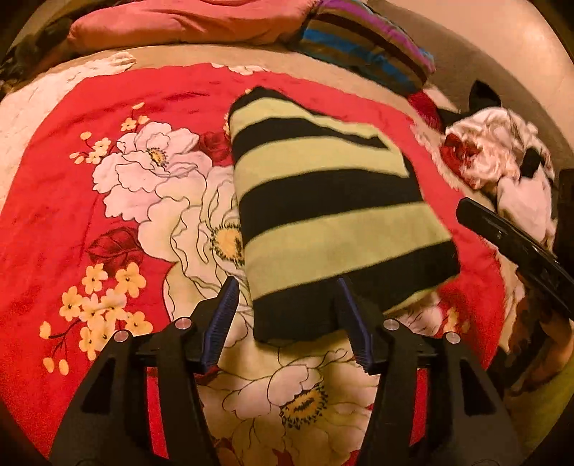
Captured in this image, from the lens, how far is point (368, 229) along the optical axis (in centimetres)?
16.2

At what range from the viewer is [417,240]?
0.177 m

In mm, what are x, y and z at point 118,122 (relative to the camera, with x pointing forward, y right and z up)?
(208, -228, 143)

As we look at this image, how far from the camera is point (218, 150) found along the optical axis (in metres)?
0.241

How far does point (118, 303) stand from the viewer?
127 millimetres

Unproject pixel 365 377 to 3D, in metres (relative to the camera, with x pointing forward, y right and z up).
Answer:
(0.149, 0.067, -0.128)

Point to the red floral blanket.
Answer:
[54,214]

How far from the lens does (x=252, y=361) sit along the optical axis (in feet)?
0.464

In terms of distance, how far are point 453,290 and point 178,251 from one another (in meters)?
0.337

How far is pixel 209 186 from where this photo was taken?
0.703 ft

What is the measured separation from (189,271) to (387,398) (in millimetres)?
163

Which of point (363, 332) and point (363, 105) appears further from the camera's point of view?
point (363, 105)

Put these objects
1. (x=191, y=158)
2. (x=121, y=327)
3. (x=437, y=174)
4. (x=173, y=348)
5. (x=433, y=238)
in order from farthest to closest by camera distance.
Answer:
(x=437, y=174), (x=191, y=158), (x=433, y=238), (x=121, y=327), (x=173, y=348)

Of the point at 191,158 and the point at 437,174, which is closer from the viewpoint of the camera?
the point at 191,158

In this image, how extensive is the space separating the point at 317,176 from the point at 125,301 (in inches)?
7.16

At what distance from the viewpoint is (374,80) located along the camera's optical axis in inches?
28.35

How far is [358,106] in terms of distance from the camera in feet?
1.425

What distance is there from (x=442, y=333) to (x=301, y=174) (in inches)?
9.54
